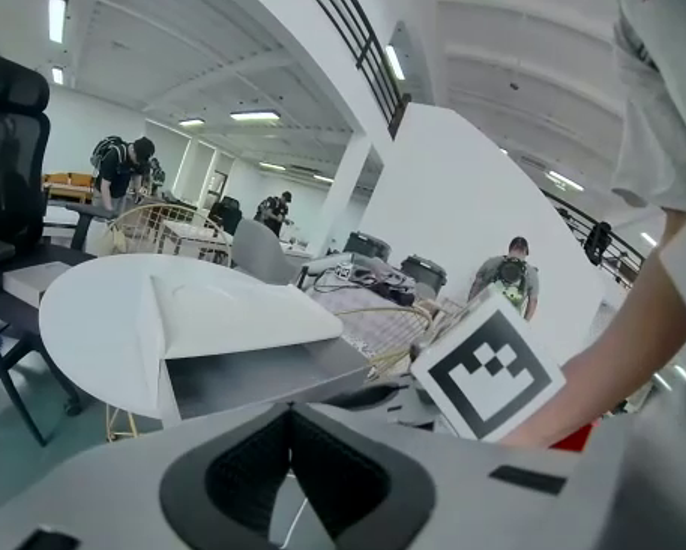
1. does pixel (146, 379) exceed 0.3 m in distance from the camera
no
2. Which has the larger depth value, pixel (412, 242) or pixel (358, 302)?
pixel (412, 242)
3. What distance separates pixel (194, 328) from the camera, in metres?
0.18
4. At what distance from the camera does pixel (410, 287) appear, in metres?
1.42
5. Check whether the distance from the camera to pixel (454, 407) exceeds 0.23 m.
no
